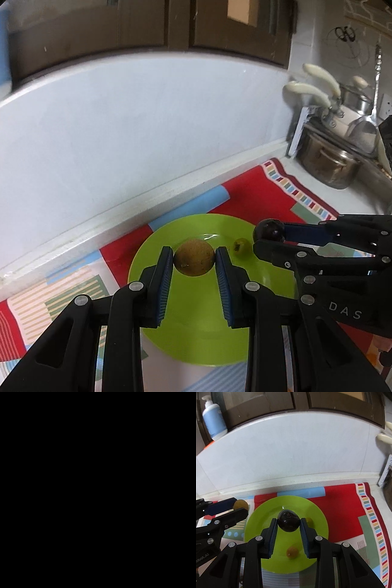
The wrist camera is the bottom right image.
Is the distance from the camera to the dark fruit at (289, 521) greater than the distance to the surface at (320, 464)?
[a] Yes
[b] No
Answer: [b]
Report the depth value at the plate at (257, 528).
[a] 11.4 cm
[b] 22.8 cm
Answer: [b]
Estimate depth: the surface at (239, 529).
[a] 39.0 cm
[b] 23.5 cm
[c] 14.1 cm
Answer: [b]
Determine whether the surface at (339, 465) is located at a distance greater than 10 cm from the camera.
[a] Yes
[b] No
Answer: [a]
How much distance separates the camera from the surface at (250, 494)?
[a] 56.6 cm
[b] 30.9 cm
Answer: [b]
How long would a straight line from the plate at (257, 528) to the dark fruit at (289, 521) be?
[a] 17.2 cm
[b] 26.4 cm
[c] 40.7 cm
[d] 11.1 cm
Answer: [a]
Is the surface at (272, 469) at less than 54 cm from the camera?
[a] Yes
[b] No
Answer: [a]
